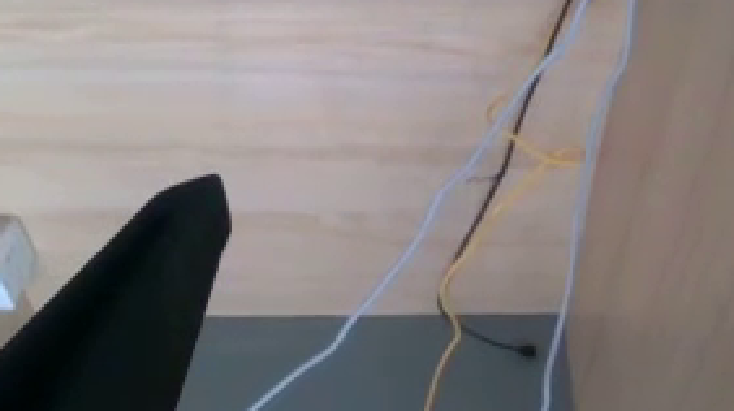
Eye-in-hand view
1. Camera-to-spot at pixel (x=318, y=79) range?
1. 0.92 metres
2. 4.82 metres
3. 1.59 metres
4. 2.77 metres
1. 0.92 metres
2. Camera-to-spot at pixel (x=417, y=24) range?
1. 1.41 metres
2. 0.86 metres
2. 0.86 metres
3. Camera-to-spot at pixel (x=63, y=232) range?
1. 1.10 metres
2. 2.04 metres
1. 1.10 metres
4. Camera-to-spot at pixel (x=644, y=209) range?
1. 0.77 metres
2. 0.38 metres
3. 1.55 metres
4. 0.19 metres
1. 0.77 metres
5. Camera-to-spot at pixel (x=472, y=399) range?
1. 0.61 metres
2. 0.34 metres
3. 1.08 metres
3. 1.08 metres
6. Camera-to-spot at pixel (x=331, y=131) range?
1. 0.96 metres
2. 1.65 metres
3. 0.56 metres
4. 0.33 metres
1. 0.96 metres
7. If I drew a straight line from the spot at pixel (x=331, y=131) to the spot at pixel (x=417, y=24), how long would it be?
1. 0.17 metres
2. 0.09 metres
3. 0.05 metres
1. 0.17 metres
